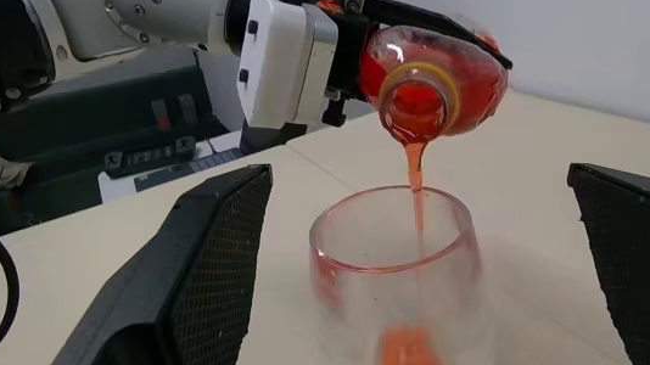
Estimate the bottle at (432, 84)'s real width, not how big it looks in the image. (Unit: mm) Approximately 45mm.
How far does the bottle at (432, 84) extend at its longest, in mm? About 66mm, I think.
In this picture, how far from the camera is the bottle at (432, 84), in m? The bottle at (432, 84) sits about 0.188m away.
